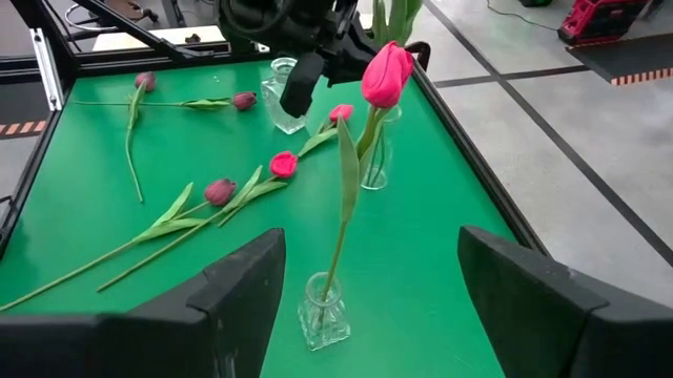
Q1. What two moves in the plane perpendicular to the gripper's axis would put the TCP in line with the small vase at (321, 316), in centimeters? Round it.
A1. Left by 3 cm, down by 22 cm

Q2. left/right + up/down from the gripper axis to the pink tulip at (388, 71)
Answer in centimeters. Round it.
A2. Right by 3 cm, up by 5 cm

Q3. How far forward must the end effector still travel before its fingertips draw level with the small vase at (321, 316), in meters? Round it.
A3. About 0.21 m

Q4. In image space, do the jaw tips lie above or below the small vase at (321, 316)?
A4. Above

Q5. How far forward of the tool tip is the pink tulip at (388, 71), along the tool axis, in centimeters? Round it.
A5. About 15 cm

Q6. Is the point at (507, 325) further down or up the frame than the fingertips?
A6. Down

